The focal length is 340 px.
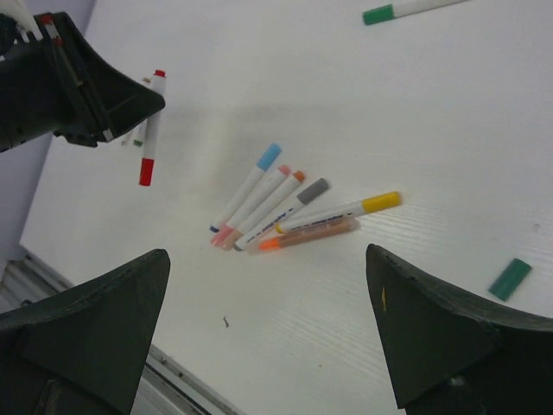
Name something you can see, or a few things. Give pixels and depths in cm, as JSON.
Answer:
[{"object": "red cap", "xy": [145, 171], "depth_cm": 36.1}]

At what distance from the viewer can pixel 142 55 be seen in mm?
556

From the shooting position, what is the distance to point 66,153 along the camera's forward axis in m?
0.64

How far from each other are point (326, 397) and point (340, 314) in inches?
2.83

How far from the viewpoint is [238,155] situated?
39.9 cm

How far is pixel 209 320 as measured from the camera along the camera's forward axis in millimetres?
379

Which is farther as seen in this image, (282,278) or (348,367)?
(282,278)

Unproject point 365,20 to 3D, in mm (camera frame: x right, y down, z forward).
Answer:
(86, -188, 335)

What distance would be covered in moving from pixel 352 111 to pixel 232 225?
0.571 feet

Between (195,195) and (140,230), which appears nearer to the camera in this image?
(195,195)

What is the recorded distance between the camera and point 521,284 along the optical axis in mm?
233

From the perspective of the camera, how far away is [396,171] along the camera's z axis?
295 millimetres

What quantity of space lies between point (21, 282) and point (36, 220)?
12.0cm

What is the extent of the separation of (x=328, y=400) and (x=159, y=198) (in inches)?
12.75

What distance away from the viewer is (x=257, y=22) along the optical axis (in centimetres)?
42.3

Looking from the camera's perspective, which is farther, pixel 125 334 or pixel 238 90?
pixel 238 90

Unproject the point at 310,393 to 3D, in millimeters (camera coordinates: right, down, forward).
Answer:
(29, 163, 301)

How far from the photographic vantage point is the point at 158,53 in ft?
1.75
